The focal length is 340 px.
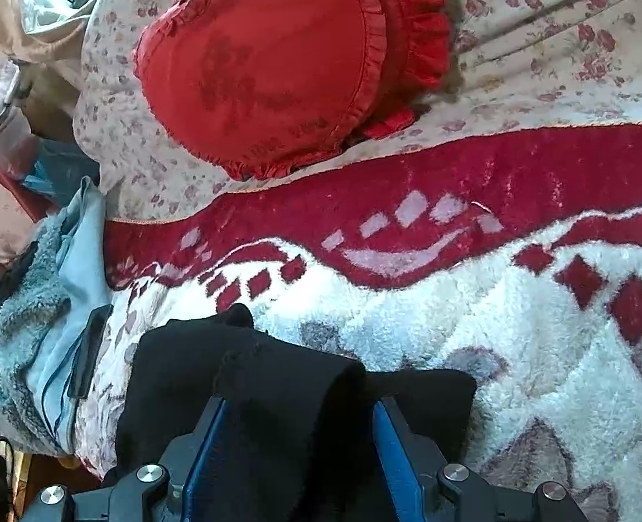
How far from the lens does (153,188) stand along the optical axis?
2.217ft

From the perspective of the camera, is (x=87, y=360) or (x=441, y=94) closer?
(x=441, y=94)

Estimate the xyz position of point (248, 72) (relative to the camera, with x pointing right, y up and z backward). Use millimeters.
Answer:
(-76, 216, -341)

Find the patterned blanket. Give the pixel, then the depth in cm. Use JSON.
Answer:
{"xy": [572, 346], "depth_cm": 11.4}

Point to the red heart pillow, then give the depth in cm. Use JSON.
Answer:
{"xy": [281, 51], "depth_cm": 31.6}

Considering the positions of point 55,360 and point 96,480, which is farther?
point 96,480

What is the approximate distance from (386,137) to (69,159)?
1080mm

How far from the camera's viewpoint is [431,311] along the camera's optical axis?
163 millimetres

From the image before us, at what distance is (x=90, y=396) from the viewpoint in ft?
1.218

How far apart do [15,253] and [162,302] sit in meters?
1.525

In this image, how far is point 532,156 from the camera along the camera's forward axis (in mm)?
185

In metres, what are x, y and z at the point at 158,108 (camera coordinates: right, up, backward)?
(-0.230, 0.236, -0.432)

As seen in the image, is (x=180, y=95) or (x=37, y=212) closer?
(x=180, y=95)

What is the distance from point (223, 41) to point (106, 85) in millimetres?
531

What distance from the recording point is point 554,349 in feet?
0.387

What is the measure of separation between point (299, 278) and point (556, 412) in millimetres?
180

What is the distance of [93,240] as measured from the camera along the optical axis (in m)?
0.562

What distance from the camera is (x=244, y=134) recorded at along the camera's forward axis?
0.406 m

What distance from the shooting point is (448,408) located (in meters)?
0.113
